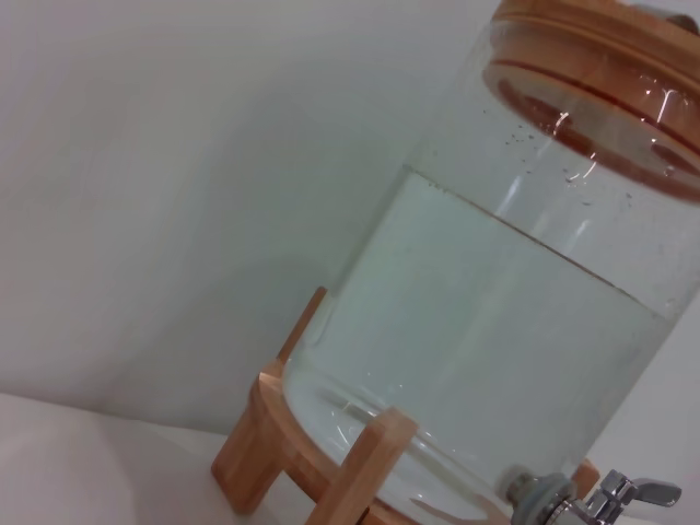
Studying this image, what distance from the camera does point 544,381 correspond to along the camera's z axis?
279 millimetres

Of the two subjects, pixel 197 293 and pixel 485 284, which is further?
pixel 197 293

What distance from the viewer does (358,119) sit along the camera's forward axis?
0.413 meters

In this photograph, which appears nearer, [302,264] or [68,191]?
[68,191]

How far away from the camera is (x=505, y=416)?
287 millimetres

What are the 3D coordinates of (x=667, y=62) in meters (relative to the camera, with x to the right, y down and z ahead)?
(0.117, -0.073, 0.242)

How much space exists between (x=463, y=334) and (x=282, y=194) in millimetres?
175

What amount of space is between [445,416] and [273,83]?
0.692 ft

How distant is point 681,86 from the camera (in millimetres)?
243

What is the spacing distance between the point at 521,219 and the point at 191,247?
0.212 metres

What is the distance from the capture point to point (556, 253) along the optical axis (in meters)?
0.265

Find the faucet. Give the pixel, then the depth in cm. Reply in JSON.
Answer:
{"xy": [613, 502], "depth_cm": 28.6}

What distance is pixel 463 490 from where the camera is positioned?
0.303 meters

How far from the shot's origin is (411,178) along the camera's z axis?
0.981 feet

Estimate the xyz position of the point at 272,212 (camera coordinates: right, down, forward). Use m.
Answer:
(-0.044, -0.033, 0.415)

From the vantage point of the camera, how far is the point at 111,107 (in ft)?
1.157

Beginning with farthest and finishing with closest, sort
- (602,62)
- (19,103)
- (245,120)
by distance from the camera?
(245,120)
(19,103)
(602,62)

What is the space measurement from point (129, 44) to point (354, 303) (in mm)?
178
